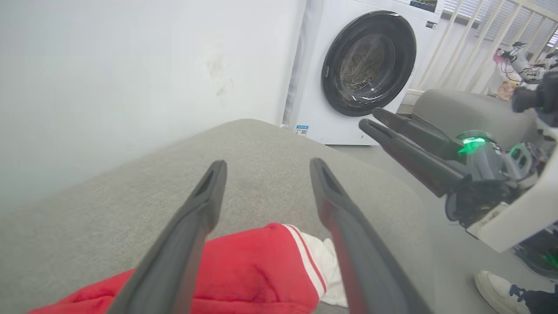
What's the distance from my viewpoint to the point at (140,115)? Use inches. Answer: Around 19.6 inches.
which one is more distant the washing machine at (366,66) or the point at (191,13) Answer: The washing machine at (366,66).
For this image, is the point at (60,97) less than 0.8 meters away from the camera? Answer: Yes.
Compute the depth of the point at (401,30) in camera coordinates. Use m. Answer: Around 1.072 meters.
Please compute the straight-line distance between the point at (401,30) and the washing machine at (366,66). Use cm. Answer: Around 23.3 centimeters.
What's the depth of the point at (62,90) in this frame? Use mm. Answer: Around 363 millimeters.
